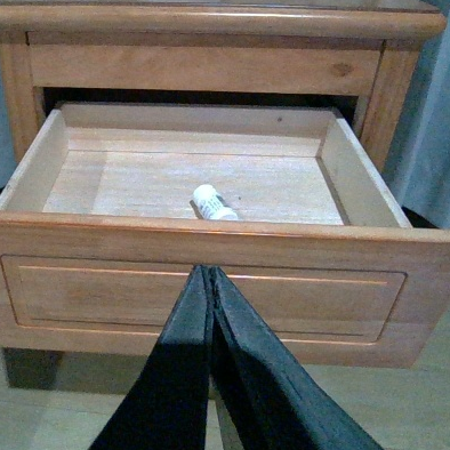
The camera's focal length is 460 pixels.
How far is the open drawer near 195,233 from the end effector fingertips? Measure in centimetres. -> Around 20.6 centimeters to the open drawer near 195,233.
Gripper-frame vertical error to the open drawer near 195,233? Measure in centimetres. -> You'd move 11.1 centimeters down.
